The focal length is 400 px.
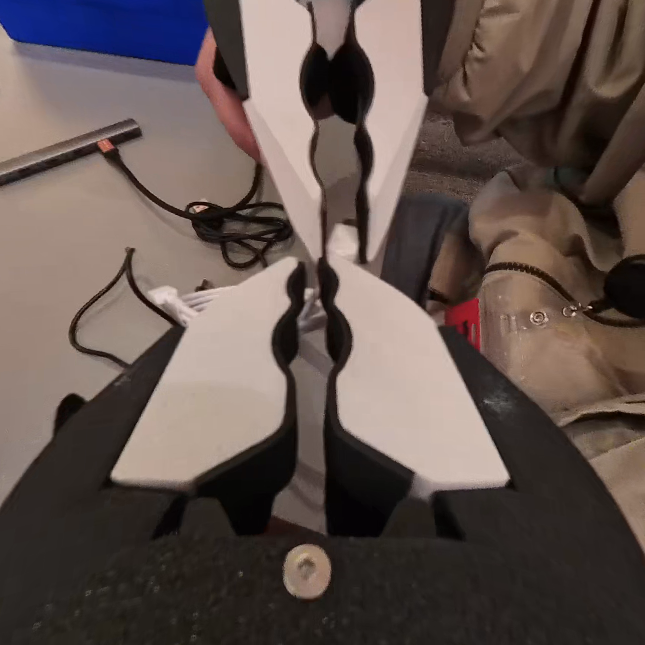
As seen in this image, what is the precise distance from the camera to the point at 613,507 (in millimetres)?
63

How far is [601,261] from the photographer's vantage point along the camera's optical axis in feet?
0.912

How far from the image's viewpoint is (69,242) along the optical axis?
0.278 meters

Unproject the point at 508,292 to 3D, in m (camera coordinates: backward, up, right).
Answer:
(-0.265, 0.021, 0.120)

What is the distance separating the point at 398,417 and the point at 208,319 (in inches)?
1.95

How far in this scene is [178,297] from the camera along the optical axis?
251mm

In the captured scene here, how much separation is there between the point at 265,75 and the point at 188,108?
10.81 inches

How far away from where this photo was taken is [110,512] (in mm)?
60

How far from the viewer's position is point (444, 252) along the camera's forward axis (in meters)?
0.359

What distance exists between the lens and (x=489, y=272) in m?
0.287

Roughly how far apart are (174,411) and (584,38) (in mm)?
341

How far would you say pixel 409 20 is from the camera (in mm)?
140

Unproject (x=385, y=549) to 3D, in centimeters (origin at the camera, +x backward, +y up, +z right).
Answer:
(-5.4, -2.8, 0.8)

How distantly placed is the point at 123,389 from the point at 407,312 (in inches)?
2.57

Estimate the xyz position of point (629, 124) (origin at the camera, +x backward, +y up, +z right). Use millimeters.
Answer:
(-259, 132, 200)

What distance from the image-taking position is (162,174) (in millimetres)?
316
